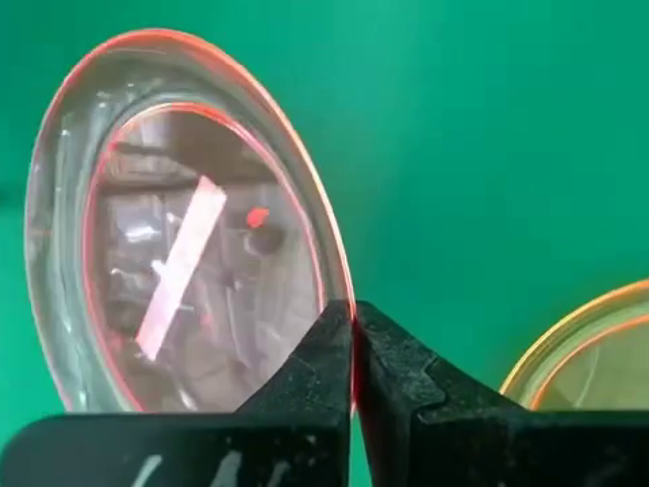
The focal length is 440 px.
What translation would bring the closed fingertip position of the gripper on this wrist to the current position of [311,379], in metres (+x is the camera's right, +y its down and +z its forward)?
(-0.010, 0.000, -0.044)

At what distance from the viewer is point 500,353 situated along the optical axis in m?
0.183

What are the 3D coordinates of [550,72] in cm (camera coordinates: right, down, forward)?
(8.8, -6.6, 17.1)

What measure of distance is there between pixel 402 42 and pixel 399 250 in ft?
0.282

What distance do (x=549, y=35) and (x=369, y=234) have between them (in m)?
0.104

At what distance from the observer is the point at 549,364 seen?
17.8 cm

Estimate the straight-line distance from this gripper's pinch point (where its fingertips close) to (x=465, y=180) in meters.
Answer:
0.098

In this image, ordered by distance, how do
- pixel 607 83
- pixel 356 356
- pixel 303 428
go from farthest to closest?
1. pixel 607 83
2. pixel 356 356
3. pixel 303 428

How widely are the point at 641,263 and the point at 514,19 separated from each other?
107 millimetres

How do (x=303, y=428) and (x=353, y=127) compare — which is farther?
(x=353, y=127)

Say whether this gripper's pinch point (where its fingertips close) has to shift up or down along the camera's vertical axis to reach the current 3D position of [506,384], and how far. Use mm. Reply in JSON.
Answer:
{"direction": "down", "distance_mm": 39}

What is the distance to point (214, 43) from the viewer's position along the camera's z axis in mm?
194

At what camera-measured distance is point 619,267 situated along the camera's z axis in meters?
0.172

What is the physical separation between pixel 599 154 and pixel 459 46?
69mm

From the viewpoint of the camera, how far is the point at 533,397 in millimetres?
179

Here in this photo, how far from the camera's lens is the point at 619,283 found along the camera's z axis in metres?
0.172

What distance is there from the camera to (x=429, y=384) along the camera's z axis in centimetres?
6.4

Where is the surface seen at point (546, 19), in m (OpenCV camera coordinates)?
(0.086, -0.086, 0.170)

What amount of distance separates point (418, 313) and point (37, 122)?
205mm

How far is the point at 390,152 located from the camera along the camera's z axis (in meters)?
0.185

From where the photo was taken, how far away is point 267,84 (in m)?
0.192

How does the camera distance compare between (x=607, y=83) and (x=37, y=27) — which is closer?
(x=607, y=83)

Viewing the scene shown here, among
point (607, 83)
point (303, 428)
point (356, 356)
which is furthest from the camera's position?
point (607, 83)

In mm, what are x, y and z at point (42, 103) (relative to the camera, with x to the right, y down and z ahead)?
(-139, -69, 212)

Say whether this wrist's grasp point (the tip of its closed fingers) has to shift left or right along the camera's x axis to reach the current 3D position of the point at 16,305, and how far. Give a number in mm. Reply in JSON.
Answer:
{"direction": "left", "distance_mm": 169}

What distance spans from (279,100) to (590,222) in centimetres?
13.7

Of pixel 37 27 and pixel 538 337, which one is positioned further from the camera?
pixel 37 27
